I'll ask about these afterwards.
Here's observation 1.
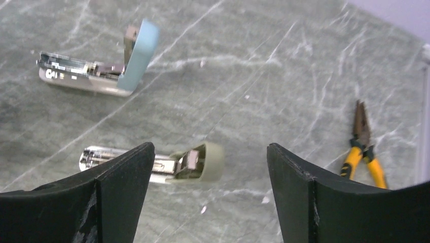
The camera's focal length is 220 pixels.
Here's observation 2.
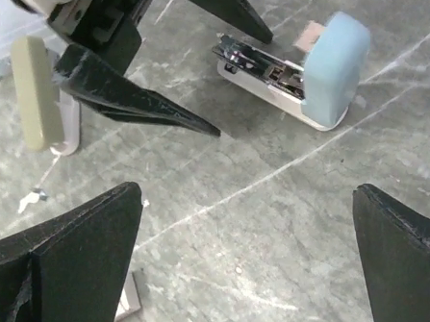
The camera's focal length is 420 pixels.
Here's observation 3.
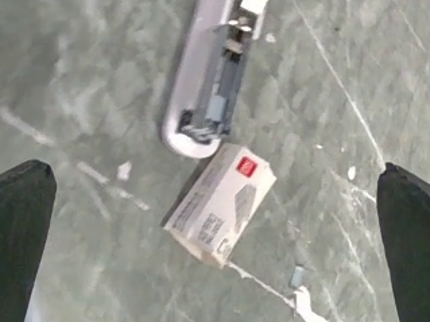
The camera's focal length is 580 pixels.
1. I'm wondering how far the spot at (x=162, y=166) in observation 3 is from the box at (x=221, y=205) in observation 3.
~3.5 cm
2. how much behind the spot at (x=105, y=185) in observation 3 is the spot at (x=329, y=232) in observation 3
~6.5 cm
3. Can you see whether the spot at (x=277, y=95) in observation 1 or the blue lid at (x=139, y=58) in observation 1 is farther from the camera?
the spot at (x=277, y=95) in observation 1
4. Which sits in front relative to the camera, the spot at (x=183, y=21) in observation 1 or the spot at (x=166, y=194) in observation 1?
the spot at (x=166, y=194) in observation 1
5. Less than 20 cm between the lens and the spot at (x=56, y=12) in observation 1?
no
